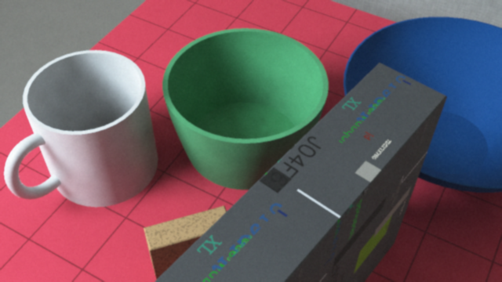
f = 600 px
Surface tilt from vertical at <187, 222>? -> 90°
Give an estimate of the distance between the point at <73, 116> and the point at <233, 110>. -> 0.146 m
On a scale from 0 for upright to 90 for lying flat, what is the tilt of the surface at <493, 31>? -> 21°
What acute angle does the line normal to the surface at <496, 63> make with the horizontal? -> 41°
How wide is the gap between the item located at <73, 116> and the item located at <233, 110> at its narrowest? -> 0.013 m
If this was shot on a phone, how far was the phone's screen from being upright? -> 49°
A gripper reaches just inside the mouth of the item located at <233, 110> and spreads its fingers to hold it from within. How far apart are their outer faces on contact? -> 0.126 m
